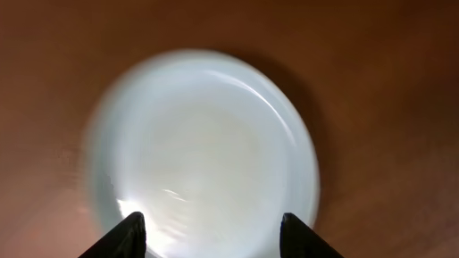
> How far sideways must you move the gripper to be aligned with the white plate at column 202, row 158? Use a full sentence.
The horizontal offset in the image from the tool tip to the white plate is 9mm to the left.
> How far ahead of the fingertips, along the approach axis, is the white plate? Use a full sentence.
In the pointing direction, the distance still to close between the jaws and the white plate is 123mm.
